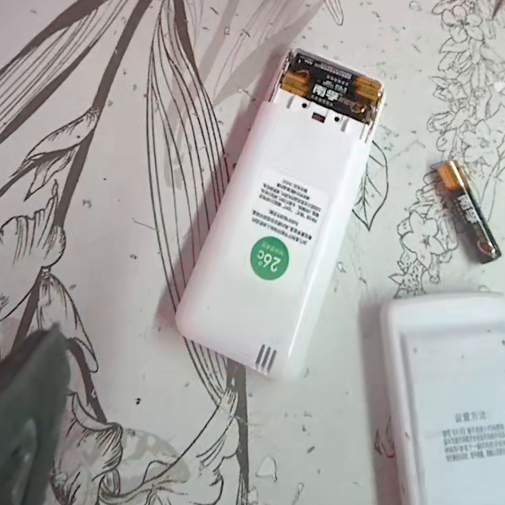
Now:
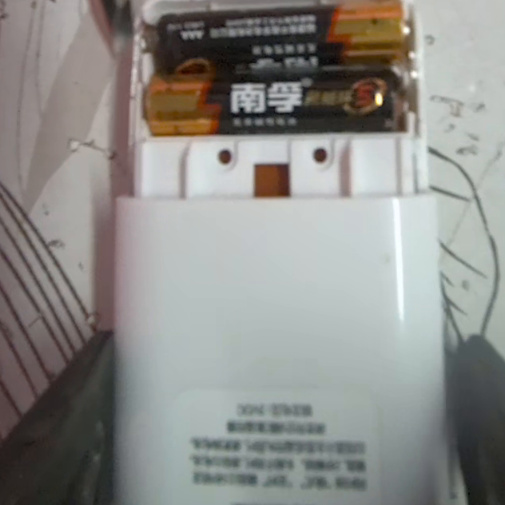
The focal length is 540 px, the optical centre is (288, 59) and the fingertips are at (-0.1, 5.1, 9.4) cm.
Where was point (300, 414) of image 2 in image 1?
[303, 190]
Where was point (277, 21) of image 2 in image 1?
[337, 70]
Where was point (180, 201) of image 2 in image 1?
[287, 111]
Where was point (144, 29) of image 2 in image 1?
[288, 55]
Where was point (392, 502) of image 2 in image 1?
[323, 230]
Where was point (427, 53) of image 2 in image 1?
[383, 108]
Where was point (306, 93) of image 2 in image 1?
[339, 97]
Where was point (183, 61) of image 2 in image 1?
[300, 69]
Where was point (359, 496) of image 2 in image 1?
[313, 224]
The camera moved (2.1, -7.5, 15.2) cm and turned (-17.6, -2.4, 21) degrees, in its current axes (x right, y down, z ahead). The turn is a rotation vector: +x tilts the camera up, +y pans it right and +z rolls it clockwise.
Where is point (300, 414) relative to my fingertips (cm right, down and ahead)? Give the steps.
In image 1: (303, 190)
Lens distortion: small
Corrected for the turn = (303, 190) rotated by (17.6, 2.4, -21) degrees = (340, 8)
Parallax in y = 8 − 414 = -406 px
Pixels from centre = 8 − 59 = -51 px
Depth = (focal length × move down − pixels from centre × move ahead) ÷ parallax = (540 × (-7.5) − (-51) × 15.2) ÷ (-406) = (-4050 − (-775.2)) ÷ (-406) = -3274.8 ÷ (-406) = 8.1 cm
Right of the camera ≈ 0.2 cm
Down from the camera ≈ 5.0 cm
Offset = (right, down, depth) − fingertips = (0.2, 5.0, 8.1) − (-0.1, 5.1, 9.4) = (0.3, -0.1, -1.3) cm
Between the fingers? yes
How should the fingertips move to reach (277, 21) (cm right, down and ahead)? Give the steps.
In image 1: (337, 70)
Lens distortion: small
Corrected for the turn = (337, 70) rotated by (17.6, 2.4, -21) degrees = (332, -121)
Parallax in y = -121 − 21 = -142 px
Pixels from centre = -121 − 59 = -180 px
Depth = (focal length × move down − pixels from centre × move ahead) ÷ parallax = (540 × (-7.5) − (-180) × 15.2) ÷ (-142) = (-4050 − (-2736)) ÷ (-142) = -1314 ÷ (-142) = 9.3 cm
Right of the camera = (x − centre x) × depth ÷ focal length = (277 − 288) × 9.3 ÷ 540 = -0.2 cm
Down from the camera = (y − centre y) × depth ÷ focal length = (21 − 59) × 9.3 ÷ 540 = -0.7 cm
Offset = (right, down, depth) − fingertips = (-0.2, -0.7, 9.3) − (-0.1, 5.1, 9.4) = (-0.1, -5.8, -0.1) cm
Between the fingers? no
